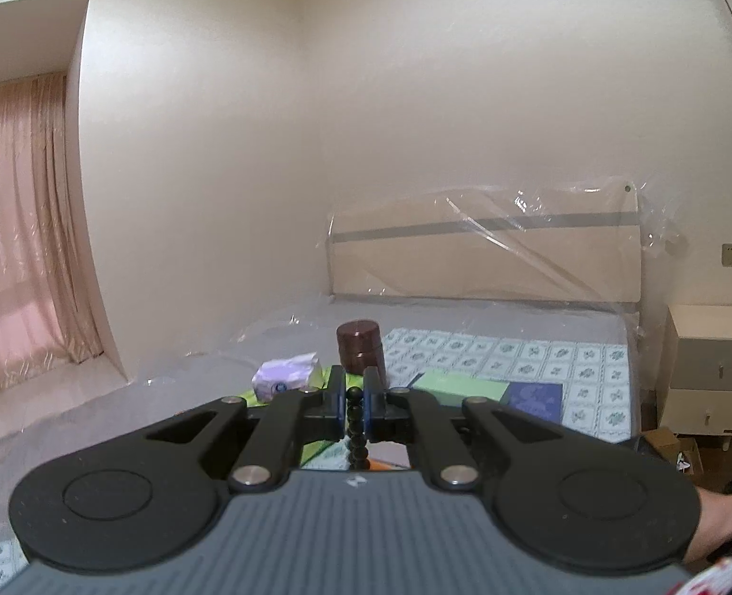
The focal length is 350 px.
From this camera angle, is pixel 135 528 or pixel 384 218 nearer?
pixel 135 528

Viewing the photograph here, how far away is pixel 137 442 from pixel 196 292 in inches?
57.27

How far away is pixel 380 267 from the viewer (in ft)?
5.719

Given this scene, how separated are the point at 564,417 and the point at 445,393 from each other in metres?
0.272

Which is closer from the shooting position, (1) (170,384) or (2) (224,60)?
(1) (170,384)

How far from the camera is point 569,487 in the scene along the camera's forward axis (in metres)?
0.051

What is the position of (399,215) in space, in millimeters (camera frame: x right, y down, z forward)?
(160, -381, 1628)

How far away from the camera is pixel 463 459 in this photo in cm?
6.6

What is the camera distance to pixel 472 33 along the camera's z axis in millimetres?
1162

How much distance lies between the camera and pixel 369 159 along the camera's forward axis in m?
1.666

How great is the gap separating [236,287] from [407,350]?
84.0 cm

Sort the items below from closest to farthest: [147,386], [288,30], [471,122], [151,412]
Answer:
1. [151,412]
2. [147,386]
3. [471,122]
4. [288,30]

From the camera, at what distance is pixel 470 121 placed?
131.3 centimetres

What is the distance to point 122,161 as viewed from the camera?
105.5cm

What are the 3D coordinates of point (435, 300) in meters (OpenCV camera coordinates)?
(0.310, 0.014, 1.559)

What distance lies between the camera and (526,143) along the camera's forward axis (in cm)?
120.0

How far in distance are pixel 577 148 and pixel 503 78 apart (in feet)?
1.360

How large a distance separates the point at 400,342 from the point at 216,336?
0.807 m

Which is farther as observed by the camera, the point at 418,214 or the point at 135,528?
the point at 418,214

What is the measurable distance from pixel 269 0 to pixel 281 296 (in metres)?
1.704

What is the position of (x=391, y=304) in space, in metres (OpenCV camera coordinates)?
(0.115, 0.033, 1.611)

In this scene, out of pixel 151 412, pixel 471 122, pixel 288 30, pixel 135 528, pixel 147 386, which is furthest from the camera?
pixel 288 30

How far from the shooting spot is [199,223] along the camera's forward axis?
1.352 meters
